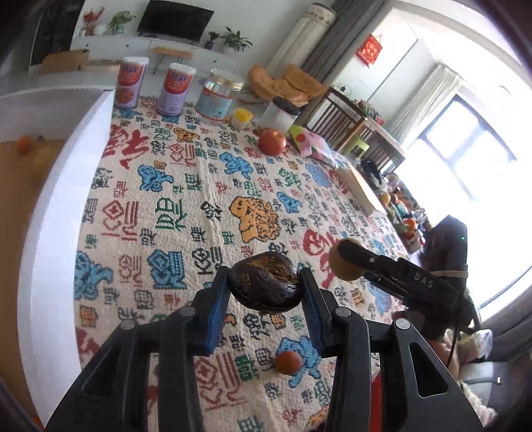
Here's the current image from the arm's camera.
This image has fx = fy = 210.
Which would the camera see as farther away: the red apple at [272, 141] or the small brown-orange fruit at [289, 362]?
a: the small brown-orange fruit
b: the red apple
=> b
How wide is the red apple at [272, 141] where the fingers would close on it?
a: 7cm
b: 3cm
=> a
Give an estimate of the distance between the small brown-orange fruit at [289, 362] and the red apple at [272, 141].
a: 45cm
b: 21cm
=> a
